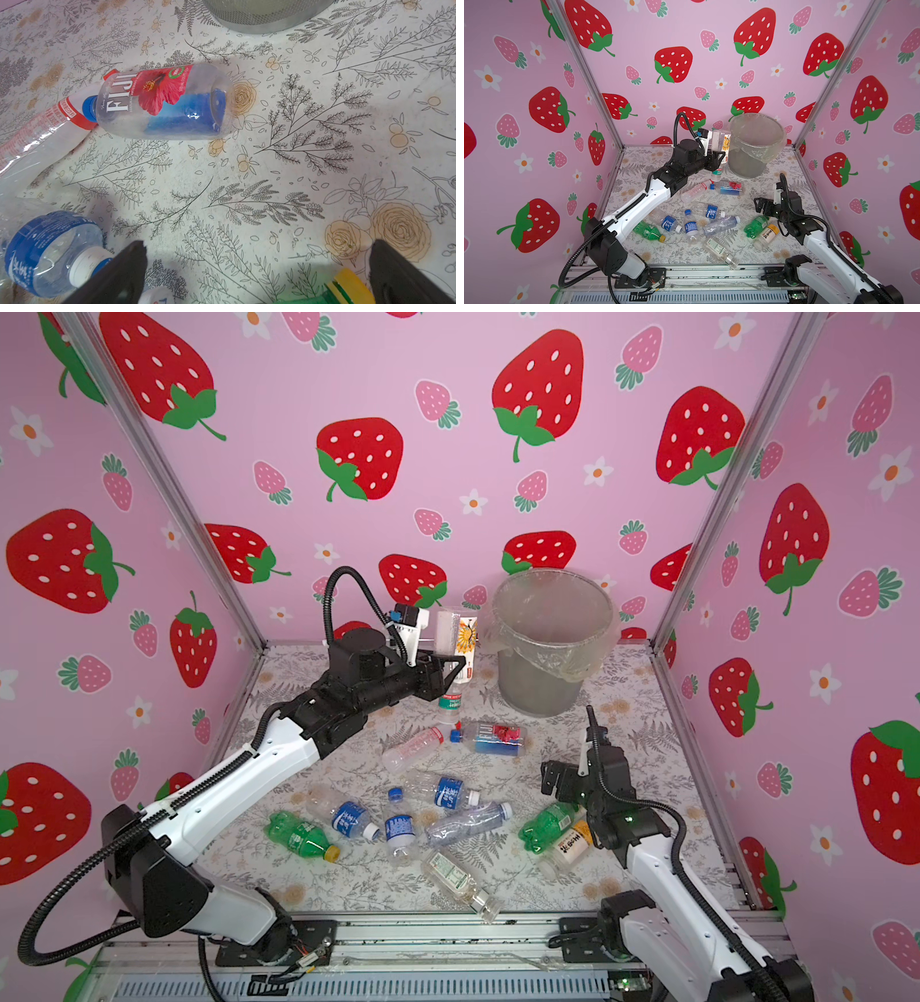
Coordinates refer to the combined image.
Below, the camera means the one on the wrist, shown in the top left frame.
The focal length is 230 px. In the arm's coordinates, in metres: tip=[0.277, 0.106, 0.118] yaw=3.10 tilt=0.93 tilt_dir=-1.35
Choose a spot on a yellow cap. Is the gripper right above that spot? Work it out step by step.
Yellow cap: pixel (356, 295)
Spot straight below the gripper: (301, 246)
Error right in the image ~ 0.037 m
Error up in the image ~ -0.024 m
Image right, in the arm's axes = (cos(yaw), sin(yaw)) = (cos(3.10), sin(3.10)) = (-0.999, 0.042)
Image up, in the arm's axes = (-sin(yaw), cos(yaw)) = (-0.042, -0.999)
Move = error right * image right + error up * image up = 0.037 * (-0.999, 0.042) + (-0.024) * (-0.042, -0.999) = (-0.036, 0.026) m
Goal = tip + move = (0.277, 0.106) + (-0.036, 0.026) = (0.241, 0.132) m
Distance to move = sqrt((-0.036)**2 + 0.026**2) = 0.044 m
Lined up (within 0.02 m)? 0.044 >= 0.02, so no
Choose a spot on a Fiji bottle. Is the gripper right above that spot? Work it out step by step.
Fiji bottle: pixel (165, 101)
Spot straight below the gripper: (301, 246)
Error right in the image ~ -0.100 m
Error up in the image ~ 0.106 m
Image right, in the arm's axes = (cos(yaw), sin(yaw)) = (cos(3.10), sin(3.10)) = (-0.999, 0.042)
Image up, in the arm's axes = (-sin(yaw), cos(yaw)) = (-0.042, -0.999)
Move = error right * image right + error up * image up = -0.100 * (-0.999, 0.042) + 0.106 * (-0.042, -0.999) = (0.095, -0.110) m
Goal = tip + move = (0.277, 0.106) + (0.095, -0.110) = (0.372, -0.004) m
Distance to move = sqrt(0.095**2 + (-0.110)**2) = 0.145 m
Lined up (within 0.02 m)? 0.145 >= 0.02, so no
